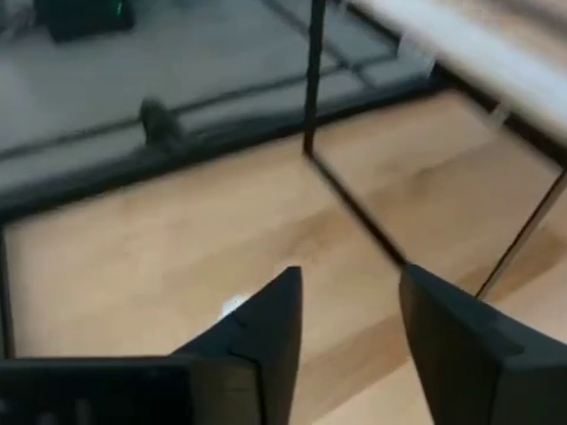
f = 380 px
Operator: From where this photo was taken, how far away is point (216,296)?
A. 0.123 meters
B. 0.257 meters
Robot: B. 0.257 meters
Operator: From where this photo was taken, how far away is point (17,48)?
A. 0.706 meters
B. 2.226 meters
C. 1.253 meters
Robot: B. 2.226 meters
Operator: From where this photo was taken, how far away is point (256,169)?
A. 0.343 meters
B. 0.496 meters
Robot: A. 0.343 meters
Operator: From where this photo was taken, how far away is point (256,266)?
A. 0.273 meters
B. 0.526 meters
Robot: A. 0.273 meters
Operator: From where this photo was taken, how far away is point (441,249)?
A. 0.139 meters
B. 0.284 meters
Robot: B. 0.284 meters
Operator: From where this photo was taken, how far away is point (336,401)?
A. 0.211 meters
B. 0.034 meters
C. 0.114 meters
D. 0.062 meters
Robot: A. 0.211 meters
